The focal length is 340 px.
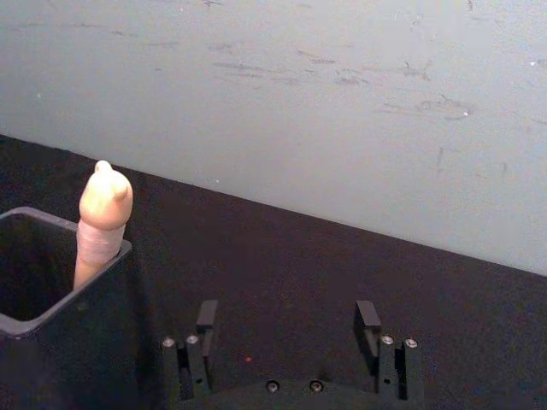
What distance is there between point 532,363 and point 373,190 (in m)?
0.21

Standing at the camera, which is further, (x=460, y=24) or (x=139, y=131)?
(x=139, y=131)

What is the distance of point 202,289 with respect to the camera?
297mm

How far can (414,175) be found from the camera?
369mm

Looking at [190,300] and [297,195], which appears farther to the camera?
[297,195]

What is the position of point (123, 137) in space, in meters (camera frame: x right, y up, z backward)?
(-0.208, 0.095, -0.471)

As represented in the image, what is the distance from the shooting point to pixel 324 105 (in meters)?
0.37

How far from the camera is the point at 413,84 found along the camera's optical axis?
0.33 m

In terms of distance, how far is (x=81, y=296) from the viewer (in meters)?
0.12

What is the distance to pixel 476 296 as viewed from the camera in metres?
0.32

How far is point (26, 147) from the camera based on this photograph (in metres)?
0.50

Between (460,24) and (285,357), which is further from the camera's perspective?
(460,24)

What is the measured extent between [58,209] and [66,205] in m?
0.01

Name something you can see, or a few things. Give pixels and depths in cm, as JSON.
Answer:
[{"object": "holder", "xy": [51, 325], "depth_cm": 11.5}, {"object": "handle", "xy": [102, 224], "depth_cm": 12.5}]

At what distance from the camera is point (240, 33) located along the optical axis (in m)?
0.36

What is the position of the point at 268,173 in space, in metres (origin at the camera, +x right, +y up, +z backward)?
(-0.003, 0.040, -0.425)

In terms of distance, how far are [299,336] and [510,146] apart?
274 millimetres

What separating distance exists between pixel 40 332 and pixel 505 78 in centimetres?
38.3
